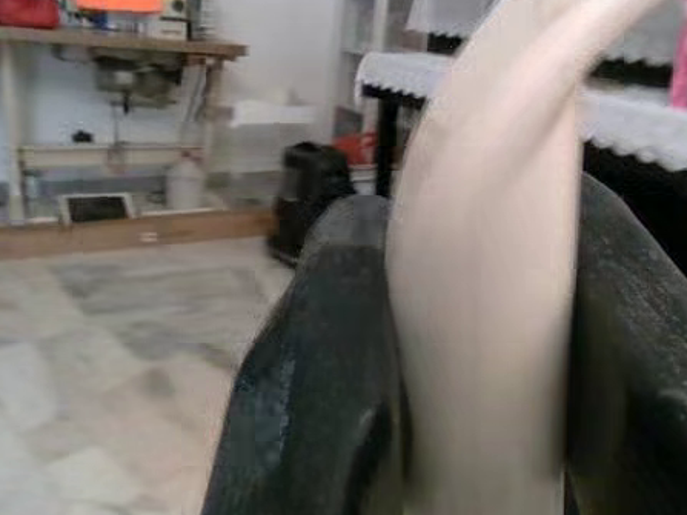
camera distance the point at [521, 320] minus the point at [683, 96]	-115.9 cm
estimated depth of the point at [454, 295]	6.4 cm
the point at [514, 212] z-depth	6.1 cm
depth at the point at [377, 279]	6.9 cm
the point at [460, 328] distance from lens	6.5 cm
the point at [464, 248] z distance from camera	6.2 cm
